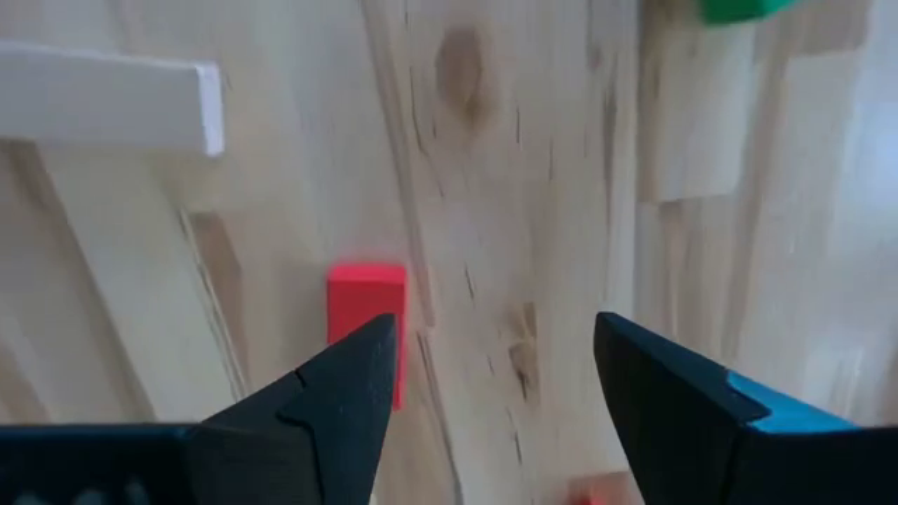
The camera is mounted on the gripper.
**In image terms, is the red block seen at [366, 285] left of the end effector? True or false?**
True.

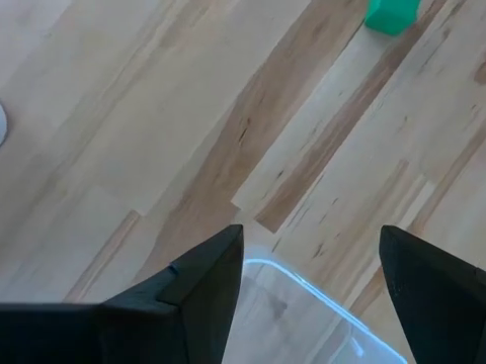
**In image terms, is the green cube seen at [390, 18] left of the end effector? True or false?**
False.

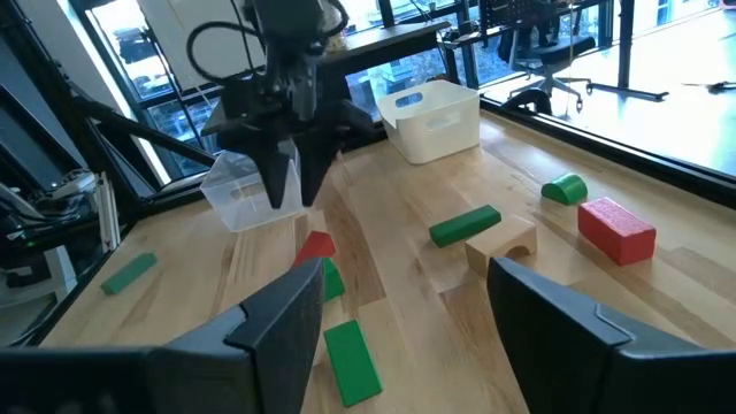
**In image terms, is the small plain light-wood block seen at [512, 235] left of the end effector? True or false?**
False.

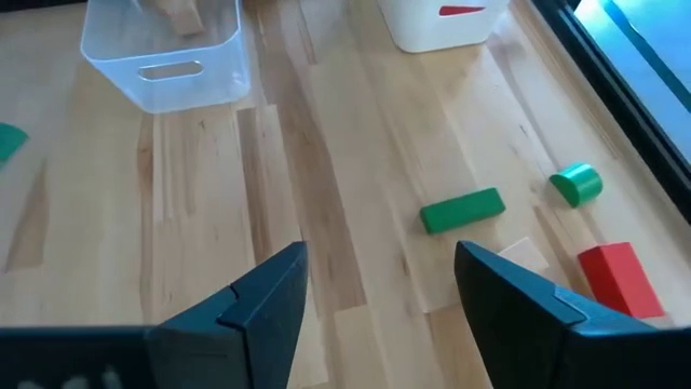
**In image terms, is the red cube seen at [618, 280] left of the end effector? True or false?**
False.

